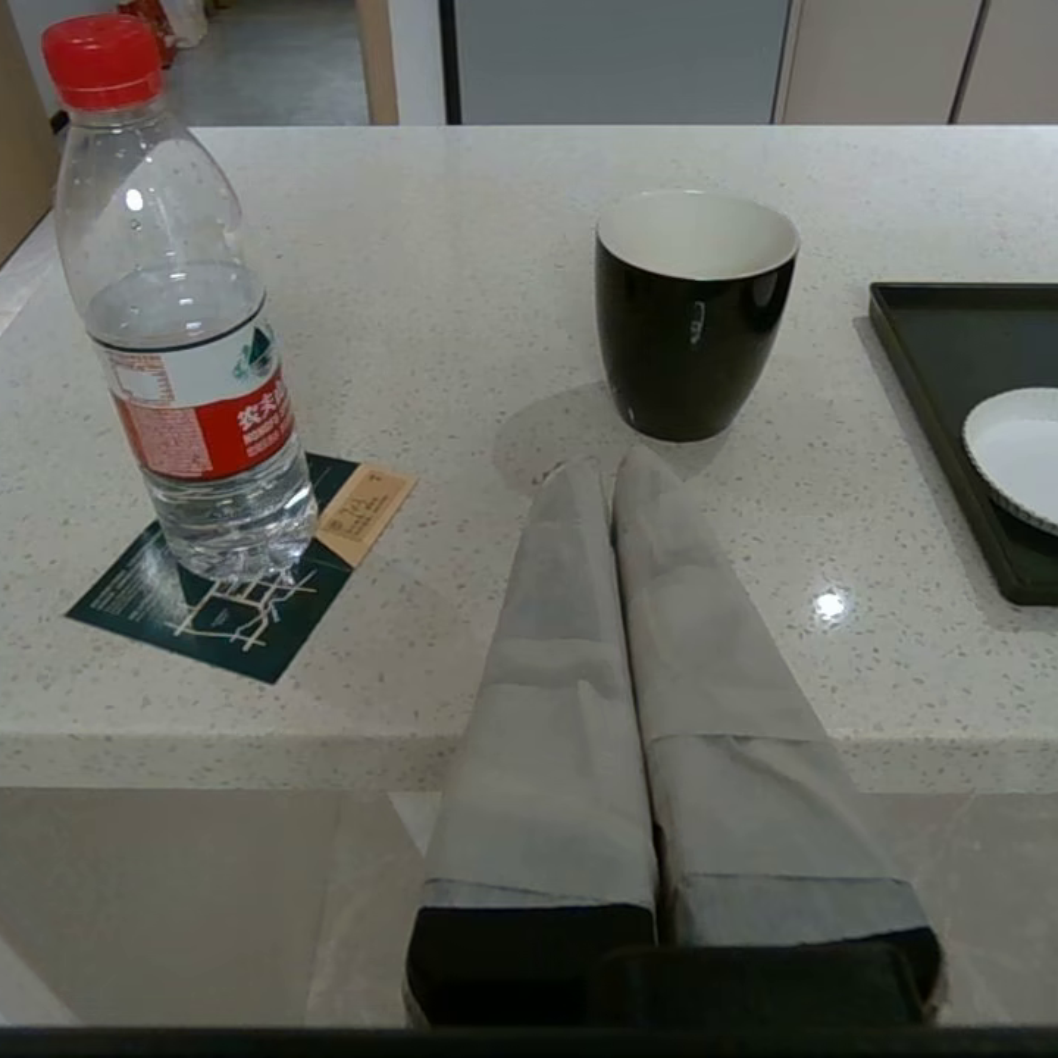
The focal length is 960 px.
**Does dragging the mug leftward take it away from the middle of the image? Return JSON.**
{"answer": "no"}

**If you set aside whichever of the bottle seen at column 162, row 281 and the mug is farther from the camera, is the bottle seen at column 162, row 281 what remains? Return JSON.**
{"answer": "yes"}

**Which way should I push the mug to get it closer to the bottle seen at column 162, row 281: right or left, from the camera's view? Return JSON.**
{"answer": "left"}

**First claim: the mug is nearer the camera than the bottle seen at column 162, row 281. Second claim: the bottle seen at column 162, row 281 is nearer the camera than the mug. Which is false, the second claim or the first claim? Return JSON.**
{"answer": "the first claim"}

